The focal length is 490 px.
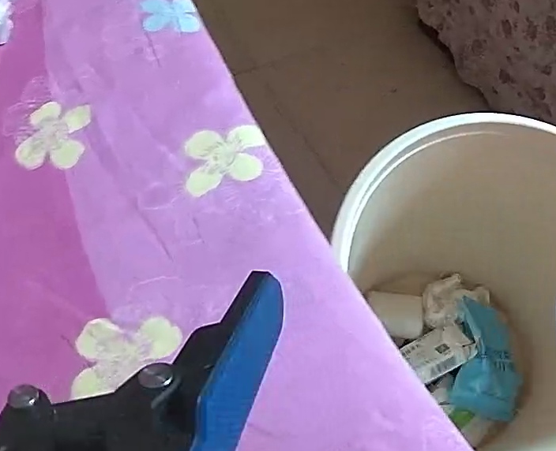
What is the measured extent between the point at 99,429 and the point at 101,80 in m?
0.183

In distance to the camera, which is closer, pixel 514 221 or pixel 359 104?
pixel 514 221

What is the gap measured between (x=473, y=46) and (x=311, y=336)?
2.447ft

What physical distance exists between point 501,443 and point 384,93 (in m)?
0.615

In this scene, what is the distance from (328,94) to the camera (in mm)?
813

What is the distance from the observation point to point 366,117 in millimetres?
790

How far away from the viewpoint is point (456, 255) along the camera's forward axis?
0.461m

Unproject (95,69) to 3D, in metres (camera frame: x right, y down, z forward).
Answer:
(-0.095, -0.072, 0.222)

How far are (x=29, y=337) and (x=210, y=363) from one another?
10.9cm

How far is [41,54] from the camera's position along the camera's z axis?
0.228 m

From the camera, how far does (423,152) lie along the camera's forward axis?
0.321m

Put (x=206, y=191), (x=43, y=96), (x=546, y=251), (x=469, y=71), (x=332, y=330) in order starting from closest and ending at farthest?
(x=332, y=330) → (x=206, y=191) → (x=43, y=96) → (x=546, y=251) → (x=469, y=71)

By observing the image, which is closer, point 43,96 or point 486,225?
point 43,96

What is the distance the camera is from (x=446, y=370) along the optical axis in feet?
1.408

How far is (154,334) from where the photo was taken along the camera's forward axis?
0.165 metres

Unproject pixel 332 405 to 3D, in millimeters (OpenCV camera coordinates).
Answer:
(15, 60, 155)

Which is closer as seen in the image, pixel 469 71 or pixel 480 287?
pixel 480 287

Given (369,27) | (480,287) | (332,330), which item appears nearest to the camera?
(332,330)

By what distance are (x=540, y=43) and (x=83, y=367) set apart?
2.239 feet

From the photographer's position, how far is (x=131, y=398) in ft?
0.265

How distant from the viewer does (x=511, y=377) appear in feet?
1.412

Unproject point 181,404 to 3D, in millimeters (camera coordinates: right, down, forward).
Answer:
(-19, 32, 82)
